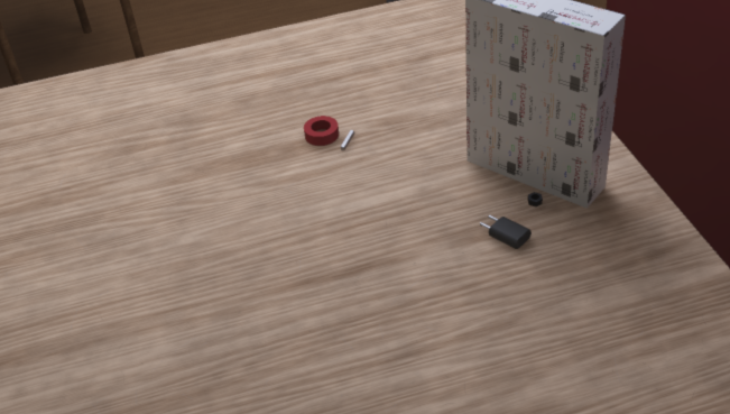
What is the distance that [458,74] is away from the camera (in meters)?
1.626

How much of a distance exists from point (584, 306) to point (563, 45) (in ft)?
1.094

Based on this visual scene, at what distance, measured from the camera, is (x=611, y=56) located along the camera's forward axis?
1207mm

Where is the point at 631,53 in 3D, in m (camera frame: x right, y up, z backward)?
(0.545, 0.314, -1.941)

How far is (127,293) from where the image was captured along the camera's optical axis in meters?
1.291

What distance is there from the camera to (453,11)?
1.785 metres

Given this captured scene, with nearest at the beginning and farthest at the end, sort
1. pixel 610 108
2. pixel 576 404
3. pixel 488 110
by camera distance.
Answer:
pixel 576 404, pixel 610 108, pixel 488 110

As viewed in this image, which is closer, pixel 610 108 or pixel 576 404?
pixel 576 404

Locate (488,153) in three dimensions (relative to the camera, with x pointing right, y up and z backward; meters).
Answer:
(0.183, 0.080, -1.408)

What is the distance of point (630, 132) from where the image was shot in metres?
2.034

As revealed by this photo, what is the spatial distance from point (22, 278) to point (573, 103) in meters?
0.797

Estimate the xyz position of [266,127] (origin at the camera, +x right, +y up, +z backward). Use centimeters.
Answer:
(-16.2, 13.1, -155.5)

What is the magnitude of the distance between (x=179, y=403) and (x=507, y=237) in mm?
485

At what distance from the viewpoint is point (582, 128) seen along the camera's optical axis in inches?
49.91

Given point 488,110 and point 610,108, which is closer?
point 610,108

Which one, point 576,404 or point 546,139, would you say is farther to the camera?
point 546,139

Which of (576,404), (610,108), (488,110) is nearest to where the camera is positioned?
(576,404)

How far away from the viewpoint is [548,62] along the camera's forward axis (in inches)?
48.77

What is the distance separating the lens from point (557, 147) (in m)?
1.315

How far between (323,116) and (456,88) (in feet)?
0.777

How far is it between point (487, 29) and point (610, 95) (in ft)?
0.607

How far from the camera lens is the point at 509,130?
1.354 m

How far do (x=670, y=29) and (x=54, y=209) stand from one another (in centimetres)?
114.6
